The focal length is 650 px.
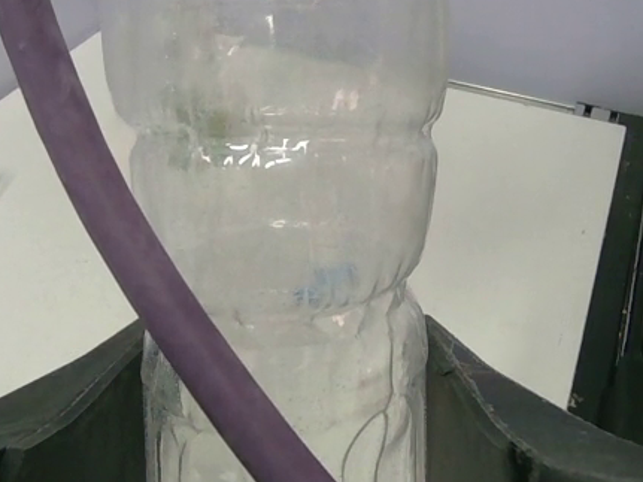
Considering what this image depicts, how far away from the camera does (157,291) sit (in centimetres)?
7.5

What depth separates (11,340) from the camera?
52.1 cm

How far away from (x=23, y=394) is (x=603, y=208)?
0.622 m

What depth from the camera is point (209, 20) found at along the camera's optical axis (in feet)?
0.317

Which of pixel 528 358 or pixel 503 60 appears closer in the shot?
pixel 528 358

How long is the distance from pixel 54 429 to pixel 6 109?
78.7 centimetres

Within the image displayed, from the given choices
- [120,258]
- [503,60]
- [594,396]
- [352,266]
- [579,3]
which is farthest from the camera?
[503,60]

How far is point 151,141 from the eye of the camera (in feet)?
0.332

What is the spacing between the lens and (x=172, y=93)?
9.8 centimetres

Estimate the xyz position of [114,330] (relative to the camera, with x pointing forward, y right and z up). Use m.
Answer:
(0.528, -0.171, -0.074)

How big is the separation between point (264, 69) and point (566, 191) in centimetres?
60.2

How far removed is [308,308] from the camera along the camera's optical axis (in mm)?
103

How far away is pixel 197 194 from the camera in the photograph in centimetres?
9.9

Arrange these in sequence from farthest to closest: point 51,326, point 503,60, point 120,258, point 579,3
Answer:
point 503,60
point 579,3
point 51,326
point 120,258

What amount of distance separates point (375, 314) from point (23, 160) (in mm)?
679

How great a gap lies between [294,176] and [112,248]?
0.109 feet

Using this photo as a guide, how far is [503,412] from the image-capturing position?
0.087m

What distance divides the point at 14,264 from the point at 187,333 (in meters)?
0.572

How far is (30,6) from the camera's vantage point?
74mm

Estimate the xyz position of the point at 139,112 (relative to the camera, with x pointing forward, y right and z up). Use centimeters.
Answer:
(10.1, -2.9, 2.0)

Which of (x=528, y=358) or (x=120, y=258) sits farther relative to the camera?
(x=528, y=358)

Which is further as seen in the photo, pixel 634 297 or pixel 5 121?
pixel 5 121

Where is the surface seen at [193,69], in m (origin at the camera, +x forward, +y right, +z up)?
(0.097, -0.019, 0.026)
